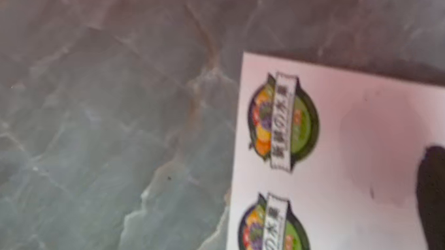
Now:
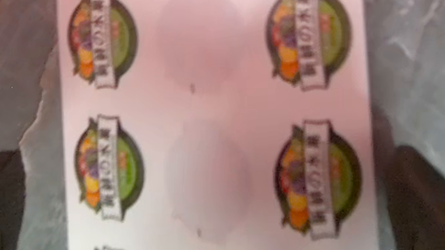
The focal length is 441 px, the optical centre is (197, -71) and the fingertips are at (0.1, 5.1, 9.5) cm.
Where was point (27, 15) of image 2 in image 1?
[218, 130]
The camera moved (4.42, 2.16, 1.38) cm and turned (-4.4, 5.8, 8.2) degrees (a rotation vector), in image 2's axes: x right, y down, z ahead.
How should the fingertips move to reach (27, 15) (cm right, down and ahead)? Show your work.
In image 1: (218, 130)
Lens distortion: small
With the camera's turn undone = (218, 130) rotated by (4.4, -5.8, -8.2) degrees = (199, 88)
Parallax in x = 199 − 27 = 172 px
Pixels from centre = 199 − 197 = 2 px
Depth = (focal length × move right − pixels from centre × move ahead) / parallax = (441 × 4.42 − 2 × 1.38) / 172 = (1949.22 − 2.76) / 172 = 1946.46 / 172 = 11.3 cm
Right of the camera = (x − centre x) × depth / focal length = (27 − 197) × 11.3 / 441 = -4.4 cm
Down from the camera = (y − centre y) × depth / focal length = (15 − (-71)) × 11.3 / 441 = 2.2 cm
Offset = (right, down, depth) − fingertips = (-4.4, 2.2, 11.3) − (0.1, 5.1, 9.5) = (-4.5, -2.9, 1.8) cm
Would closing now pinch that exact spot? no
